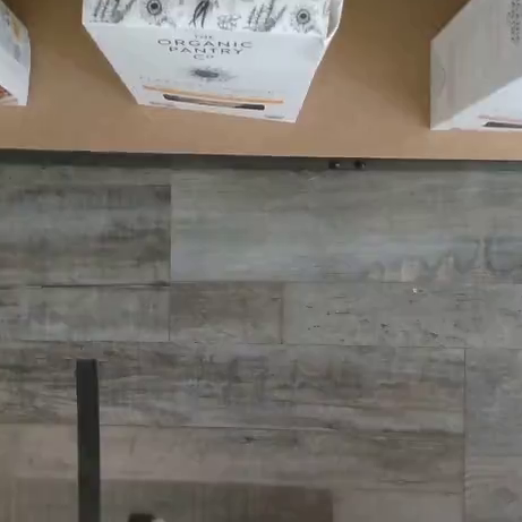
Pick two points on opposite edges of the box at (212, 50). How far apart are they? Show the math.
Real span ≈ 12.1 cm
Edge pixels: (102, 50), (325, 50)
Span in pixels = 325 - 102 = 223 px
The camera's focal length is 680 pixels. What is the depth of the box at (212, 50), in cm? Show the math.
Depth = focal length * real span / span in pixels = 680 * 12.1 / 223 = 36.9 cm
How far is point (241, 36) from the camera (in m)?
0.337
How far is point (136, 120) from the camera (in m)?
0.512
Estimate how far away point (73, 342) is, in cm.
58.8
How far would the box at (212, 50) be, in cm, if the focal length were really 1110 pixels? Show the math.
Depth = focal length * real span / span in pixels = 1110 * 12.1 / 223 = 60.2 cm
